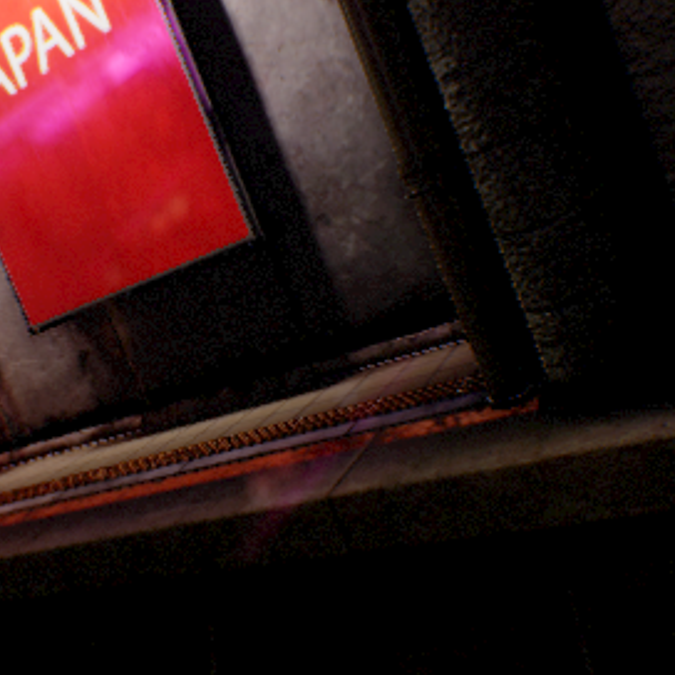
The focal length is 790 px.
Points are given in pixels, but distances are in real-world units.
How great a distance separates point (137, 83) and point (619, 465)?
179 inches

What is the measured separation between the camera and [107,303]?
7.67 meters

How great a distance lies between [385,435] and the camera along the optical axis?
4.71 metres

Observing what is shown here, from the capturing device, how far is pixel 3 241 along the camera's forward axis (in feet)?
23.1

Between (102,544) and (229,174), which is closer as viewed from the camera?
(102,544)

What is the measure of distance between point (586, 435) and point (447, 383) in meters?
1.62

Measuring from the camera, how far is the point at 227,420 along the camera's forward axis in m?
6.66

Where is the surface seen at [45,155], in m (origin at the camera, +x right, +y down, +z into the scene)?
(-2.57, -1.60, 6.61)

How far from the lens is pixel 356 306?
676 cm

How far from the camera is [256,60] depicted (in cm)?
647

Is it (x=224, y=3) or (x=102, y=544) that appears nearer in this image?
(x=102, y=544)

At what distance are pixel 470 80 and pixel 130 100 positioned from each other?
3.41 meters

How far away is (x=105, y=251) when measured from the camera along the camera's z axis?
6.68 meters

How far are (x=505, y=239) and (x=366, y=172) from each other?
2.65m

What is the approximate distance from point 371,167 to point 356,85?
2.09 ft

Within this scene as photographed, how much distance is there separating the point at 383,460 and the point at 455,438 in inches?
15.3

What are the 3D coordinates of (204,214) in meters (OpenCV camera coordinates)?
(-1.09, -0.99, 6.24)

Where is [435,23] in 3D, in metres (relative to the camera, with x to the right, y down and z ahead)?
(0.42, -1.44, 3.74)

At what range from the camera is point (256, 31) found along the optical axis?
20.9 feet

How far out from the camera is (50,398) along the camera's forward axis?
8.29 m
